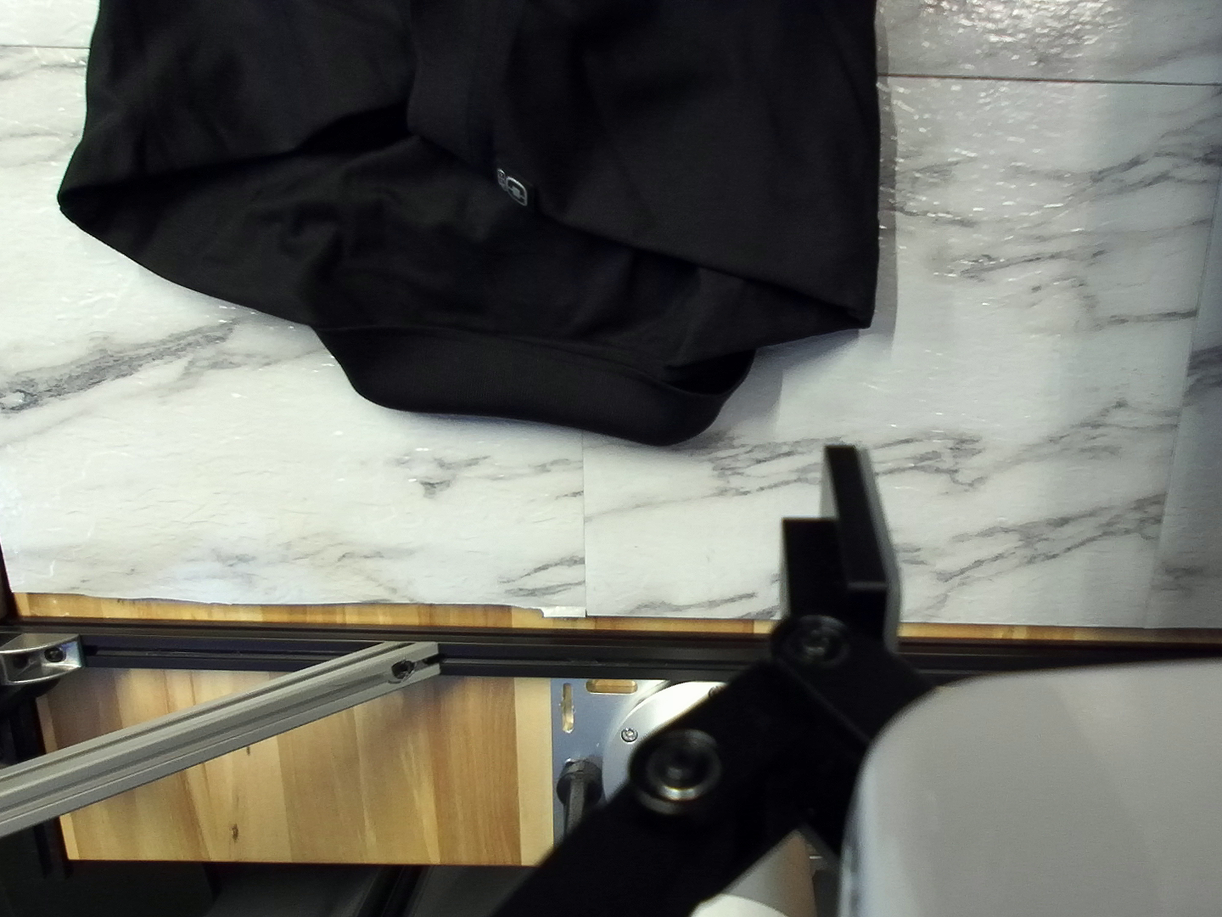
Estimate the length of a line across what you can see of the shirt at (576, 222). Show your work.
Physical span ≈ 36.1 cm
Opposite edges: (74, 222), (878, 222)
Apparent span = 878 - 74 = 804 px
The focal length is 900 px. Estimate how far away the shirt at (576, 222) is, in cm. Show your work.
Distance from the camera = focal length · physical span / apparent span = 900 · 36.1 / 804 = 40.4 cm
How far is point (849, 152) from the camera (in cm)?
41.0
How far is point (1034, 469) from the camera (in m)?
0.467
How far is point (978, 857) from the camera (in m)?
0.064
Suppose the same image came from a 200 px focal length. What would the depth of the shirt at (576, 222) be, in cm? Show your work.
Distance from the camera = focal length · physical span / apparent span = 200 · 36.1 / 804 = 9.0 cm
